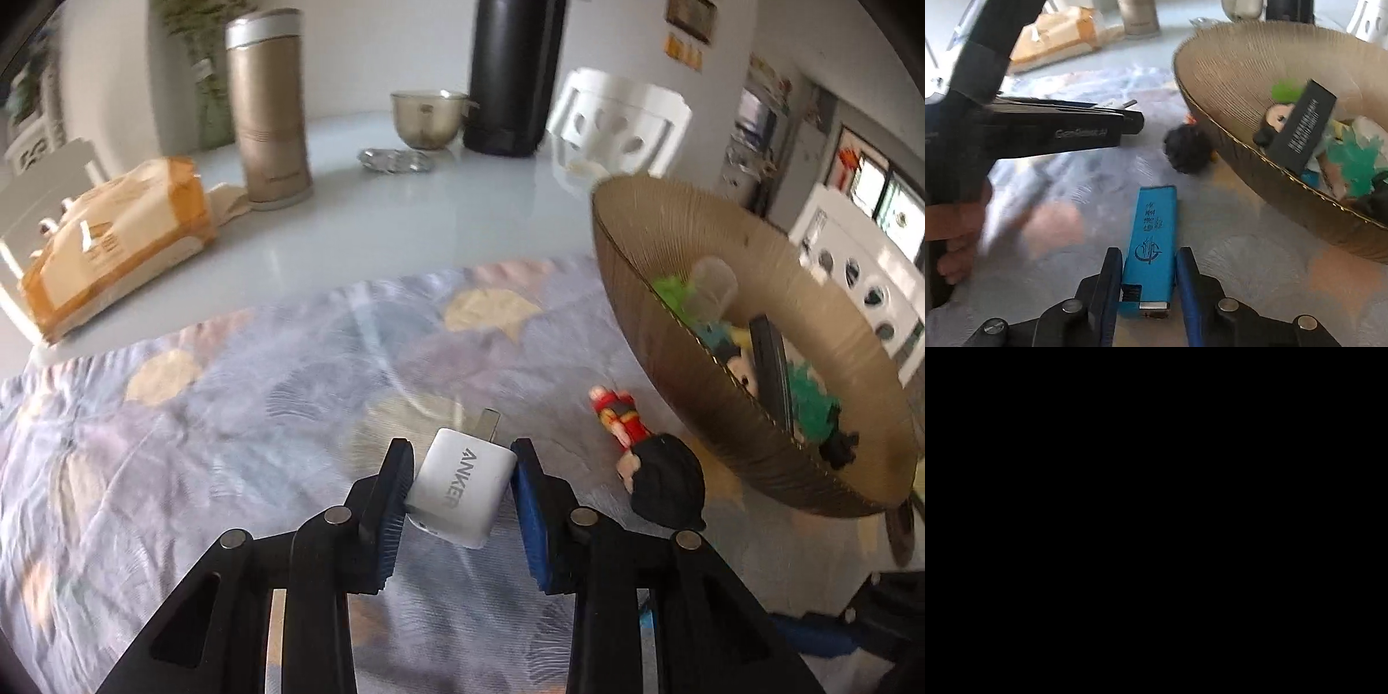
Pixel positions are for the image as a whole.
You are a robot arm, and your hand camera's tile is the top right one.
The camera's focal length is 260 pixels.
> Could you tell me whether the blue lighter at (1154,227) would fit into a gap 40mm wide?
yes
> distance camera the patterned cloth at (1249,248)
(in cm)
~13.3cm
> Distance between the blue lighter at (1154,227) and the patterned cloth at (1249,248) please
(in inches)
~2.1in
